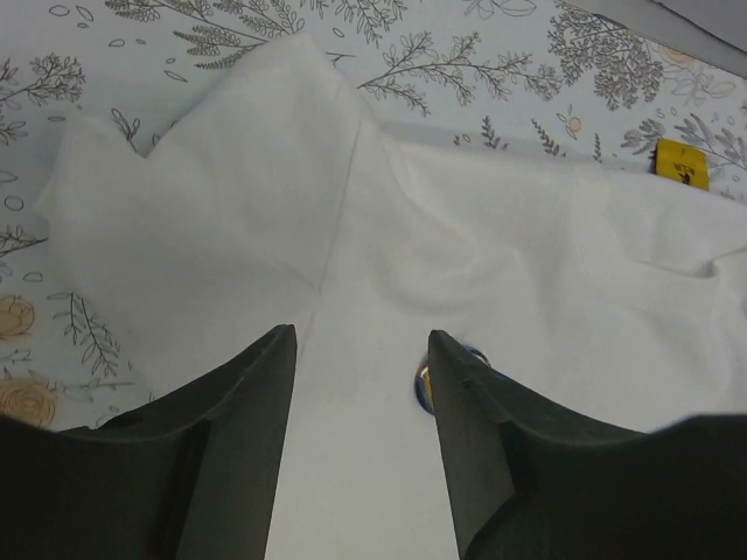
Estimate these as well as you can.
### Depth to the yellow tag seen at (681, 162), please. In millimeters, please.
273mm

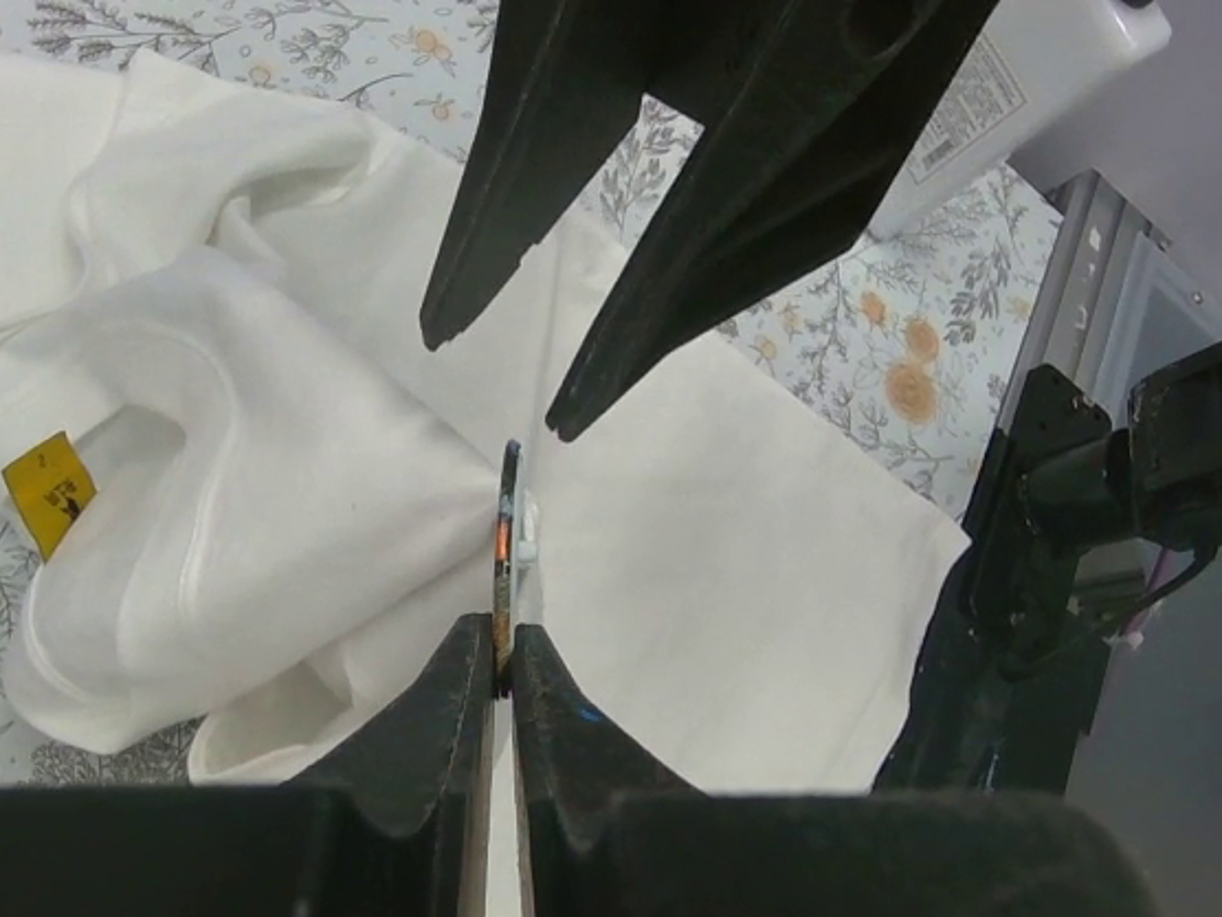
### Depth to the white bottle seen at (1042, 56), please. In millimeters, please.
416mm

